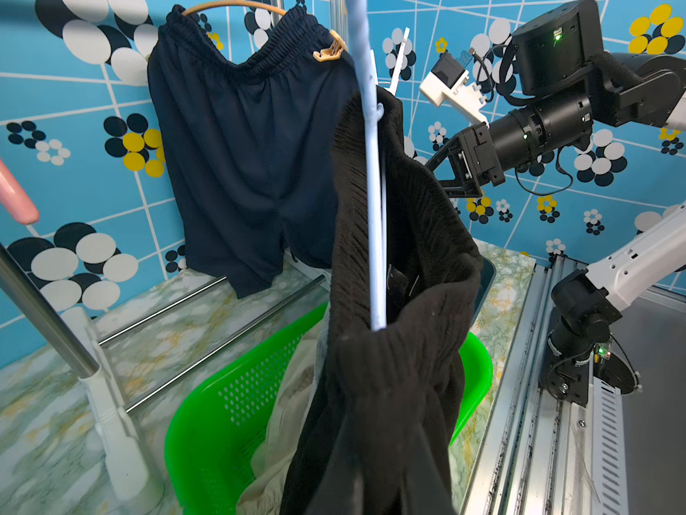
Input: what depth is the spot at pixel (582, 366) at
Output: It's 465 mm away.
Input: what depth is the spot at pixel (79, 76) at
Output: It's 498 mm away.
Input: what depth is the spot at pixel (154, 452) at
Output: It's 445 mm away.
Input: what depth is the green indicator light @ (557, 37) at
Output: It's 232 mm away.
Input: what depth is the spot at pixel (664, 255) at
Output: It's 342 mm away.
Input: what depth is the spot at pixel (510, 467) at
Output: It's 390 mm away.
